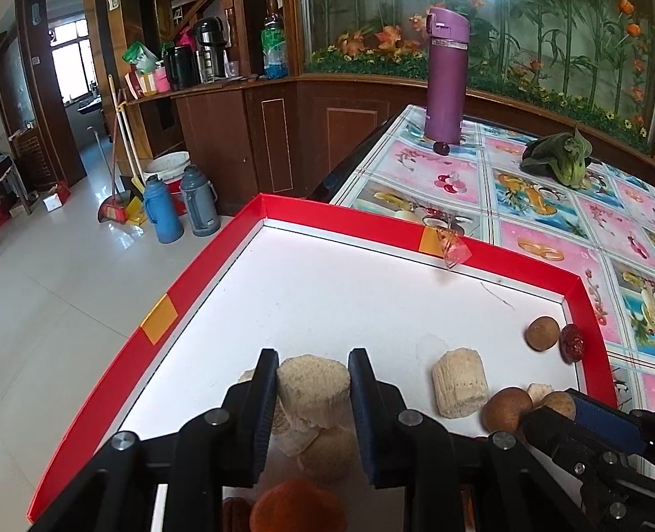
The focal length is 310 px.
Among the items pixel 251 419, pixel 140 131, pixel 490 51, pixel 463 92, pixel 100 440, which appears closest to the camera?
pixel 251 419

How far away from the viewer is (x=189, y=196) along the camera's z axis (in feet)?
4.612

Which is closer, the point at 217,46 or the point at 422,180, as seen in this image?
the point at 422,180

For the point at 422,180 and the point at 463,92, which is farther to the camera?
the point at 463,92

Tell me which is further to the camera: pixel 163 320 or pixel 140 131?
pixel 140 131

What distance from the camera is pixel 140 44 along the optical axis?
45.36 inches

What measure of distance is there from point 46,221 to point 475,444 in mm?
3092

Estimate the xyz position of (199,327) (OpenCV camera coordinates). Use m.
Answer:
(-0.075, 0.036, 0.172)

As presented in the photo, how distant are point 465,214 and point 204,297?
252 millimetres

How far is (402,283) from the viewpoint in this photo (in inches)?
8.13

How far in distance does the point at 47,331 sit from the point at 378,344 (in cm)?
165.2

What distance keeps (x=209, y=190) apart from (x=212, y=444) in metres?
1.555

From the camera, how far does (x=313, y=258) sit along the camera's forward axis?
0.221m

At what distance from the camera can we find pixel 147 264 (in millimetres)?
1398

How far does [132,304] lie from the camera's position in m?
1.193

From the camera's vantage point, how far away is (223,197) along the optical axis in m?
1.604

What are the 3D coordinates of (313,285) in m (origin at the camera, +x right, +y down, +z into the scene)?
(-0.009, 0.012, 0.202)

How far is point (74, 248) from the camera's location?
154.7 centimetres

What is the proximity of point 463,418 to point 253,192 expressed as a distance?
1.516 metres

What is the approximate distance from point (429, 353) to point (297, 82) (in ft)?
4.550

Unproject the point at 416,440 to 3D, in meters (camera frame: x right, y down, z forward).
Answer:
(0.023, 0.043, 0.068)

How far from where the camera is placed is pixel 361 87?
1154 millimetres

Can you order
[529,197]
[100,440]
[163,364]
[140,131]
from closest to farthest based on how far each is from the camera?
[100,440], [163,364], [529,197], [140,131]
